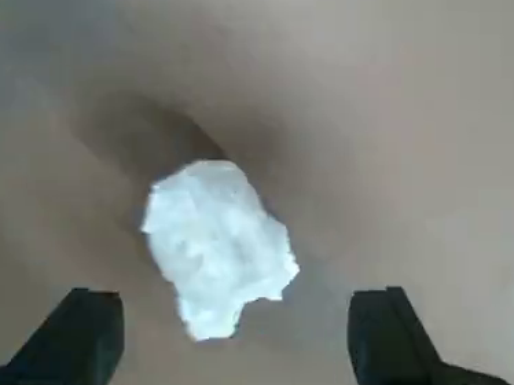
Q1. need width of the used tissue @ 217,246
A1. 62 mm

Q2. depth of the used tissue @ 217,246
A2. 260 mm

